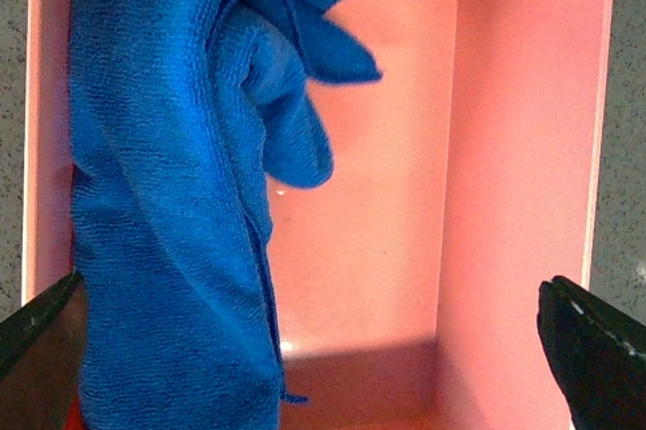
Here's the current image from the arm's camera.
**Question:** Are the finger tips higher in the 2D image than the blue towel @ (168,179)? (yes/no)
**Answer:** No.

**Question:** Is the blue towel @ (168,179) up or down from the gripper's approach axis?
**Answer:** Down.

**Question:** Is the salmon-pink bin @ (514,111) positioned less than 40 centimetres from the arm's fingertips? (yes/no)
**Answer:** Yes.

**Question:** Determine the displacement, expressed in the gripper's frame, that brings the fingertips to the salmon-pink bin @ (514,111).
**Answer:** Right 13.0 centimetres, then down 4.7 centimetres, then forward 19.1 centimetres.

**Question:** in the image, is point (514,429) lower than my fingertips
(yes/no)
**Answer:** Yes.

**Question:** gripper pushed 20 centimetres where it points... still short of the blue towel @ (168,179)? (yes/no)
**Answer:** No.

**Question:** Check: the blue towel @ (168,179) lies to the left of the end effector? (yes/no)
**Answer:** Yes.

